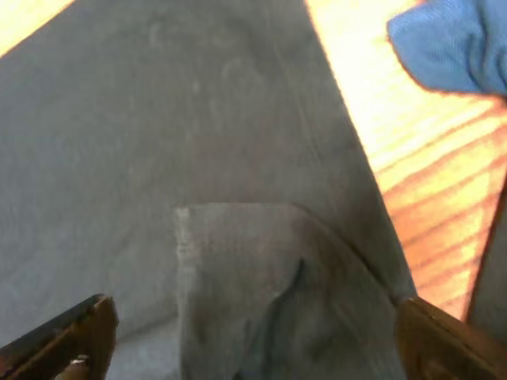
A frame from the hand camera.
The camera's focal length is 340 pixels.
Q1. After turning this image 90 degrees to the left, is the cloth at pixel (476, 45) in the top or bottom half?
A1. top

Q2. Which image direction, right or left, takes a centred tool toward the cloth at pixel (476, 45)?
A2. right

